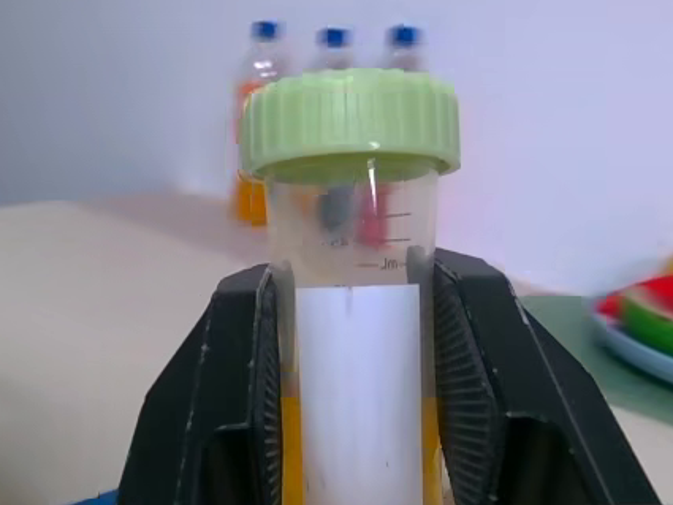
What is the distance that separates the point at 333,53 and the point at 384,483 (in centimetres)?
68.7

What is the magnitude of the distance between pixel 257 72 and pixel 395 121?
718 millimetres

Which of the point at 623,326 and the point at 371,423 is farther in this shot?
the point at 623,326

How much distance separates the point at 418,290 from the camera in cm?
9.2

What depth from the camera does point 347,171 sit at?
0.280 feet

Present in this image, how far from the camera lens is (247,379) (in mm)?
71

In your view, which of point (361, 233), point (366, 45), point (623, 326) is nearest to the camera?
point (361, 233)

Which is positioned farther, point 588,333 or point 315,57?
point 315,57

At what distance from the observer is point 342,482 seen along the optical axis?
3.46 inches

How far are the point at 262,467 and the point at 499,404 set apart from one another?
0.086 feet

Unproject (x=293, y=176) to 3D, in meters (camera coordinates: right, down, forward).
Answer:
(-0.006, -0.011, 0.087)

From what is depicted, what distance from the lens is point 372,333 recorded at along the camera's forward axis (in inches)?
3.46

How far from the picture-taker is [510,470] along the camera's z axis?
0.068m

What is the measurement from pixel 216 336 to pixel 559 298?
23.78 inches

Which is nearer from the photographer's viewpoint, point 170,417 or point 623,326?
point 170,417

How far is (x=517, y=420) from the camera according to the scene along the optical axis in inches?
2.58

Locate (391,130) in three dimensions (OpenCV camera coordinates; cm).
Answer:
(0.7, -1.6, 8.2)

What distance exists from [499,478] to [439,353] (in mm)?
25

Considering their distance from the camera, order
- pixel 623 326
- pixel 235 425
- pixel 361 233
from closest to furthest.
pixel 235 425 → pixel 361 233 → pixel 623 326

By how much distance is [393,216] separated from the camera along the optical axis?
0.287 ft

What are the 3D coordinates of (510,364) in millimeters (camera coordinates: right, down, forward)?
(20, 13, 72)

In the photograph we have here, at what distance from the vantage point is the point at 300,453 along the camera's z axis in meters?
0.089
